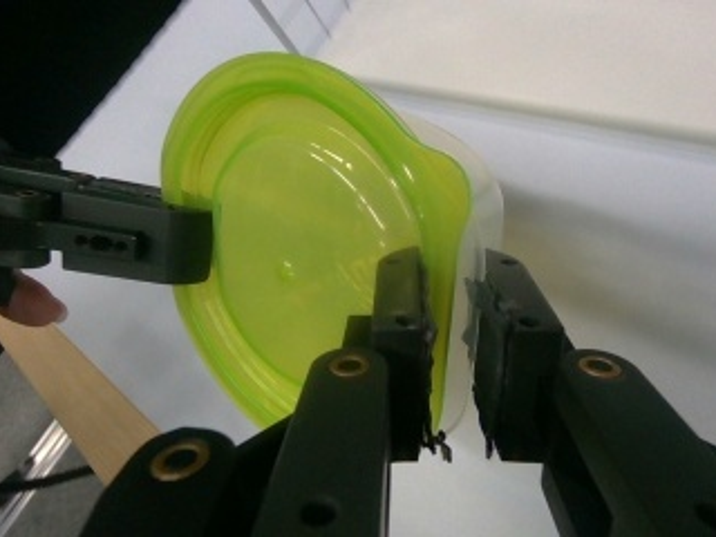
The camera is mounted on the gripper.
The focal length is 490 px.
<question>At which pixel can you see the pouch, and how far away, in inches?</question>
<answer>Pouch not visible</answer>
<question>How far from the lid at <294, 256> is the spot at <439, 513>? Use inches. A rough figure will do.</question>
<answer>4 in</answer>
